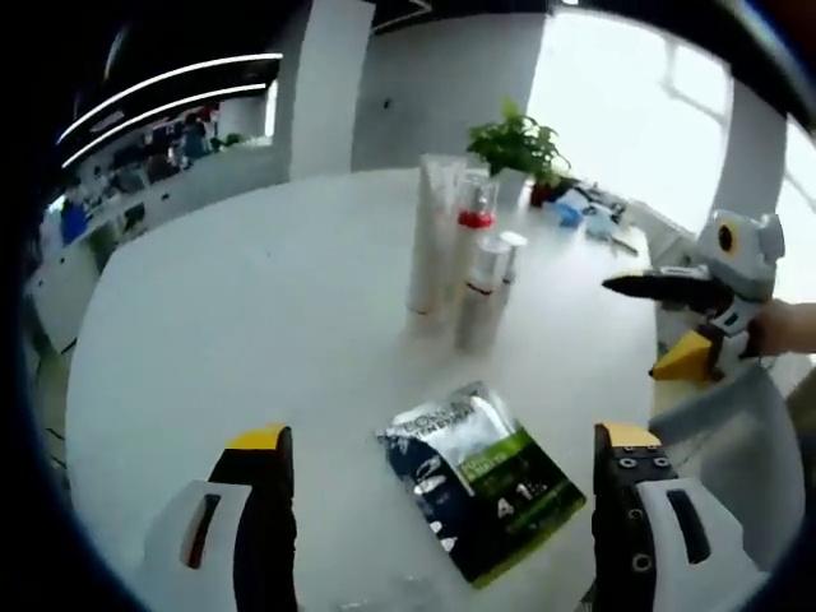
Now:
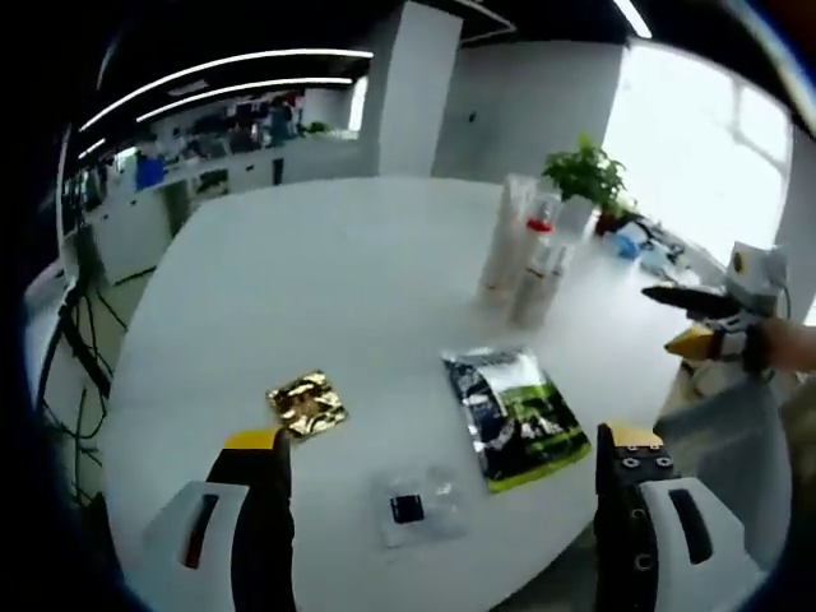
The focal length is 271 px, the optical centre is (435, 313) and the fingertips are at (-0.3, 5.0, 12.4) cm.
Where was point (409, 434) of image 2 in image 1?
[359, 545]
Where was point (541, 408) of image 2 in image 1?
[516, 470]
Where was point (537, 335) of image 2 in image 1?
[491, 359]
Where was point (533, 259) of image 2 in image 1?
[474, 270]
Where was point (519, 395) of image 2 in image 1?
[485, 461]
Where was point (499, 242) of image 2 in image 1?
[424, 252]
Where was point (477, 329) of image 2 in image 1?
[415, 374]
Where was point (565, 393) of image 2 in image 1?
[541, 436]
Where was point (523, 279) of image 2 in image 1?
[464, 299]
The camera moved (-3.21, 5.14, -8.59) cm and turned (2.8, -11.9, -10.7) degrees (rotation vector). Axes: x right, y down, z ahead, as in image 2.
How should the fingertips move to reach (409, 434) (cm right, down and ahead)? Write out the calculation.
Match in image 1: (359, 545)
Lens distortion: too large to triangulate
Depth ≈ 21.6 cm
Right of the camera ≈ -2.2 cm
Down from the camera ≈ 10.4 cm
From the fingertips = (right, down, depth) − fingertips = (-2.2, 10.4, 21.6) − (-0.3, 5.0, 12.4) = (-1.9, 5.4, 9.2) cm
Would closing now pinch that exact spot? no
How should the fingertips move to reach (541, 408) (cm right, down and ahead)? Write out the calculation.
Match in image 1: (516, 470)
Lens distortion: too large to triangulate
Depth ≈ 25.1 cm
Right of the camera ≈ 10.8 cm
Down from the camera ≈ 9.7 cm
From the fingertips = (right, down, depth) − fingertips = (10.8, 9.7, 25.1) − (-0.3, 5.0, 12.4) = (11.1, 4.7, 12.7) cm
Would closing now pinch that exact spot? no
